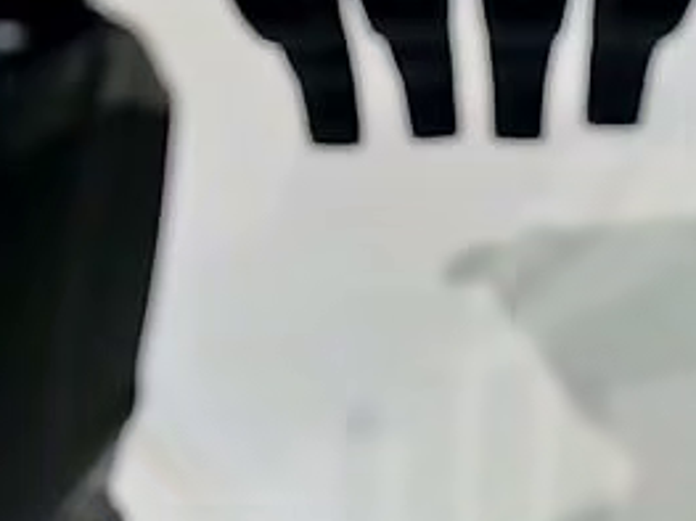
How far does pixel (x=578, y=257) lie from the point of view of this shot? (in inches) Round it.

10 in.

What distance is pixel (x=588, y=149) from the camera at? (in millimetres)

261 mm.

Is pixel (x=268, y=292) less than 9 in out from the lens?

No.

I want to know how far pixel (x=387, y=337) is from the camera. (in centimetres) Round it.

27 cm.

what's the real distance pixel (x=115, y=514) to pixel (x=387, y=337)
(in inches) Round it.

6 in.

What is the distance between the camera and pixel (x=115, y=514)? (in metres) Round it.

0.13 m.

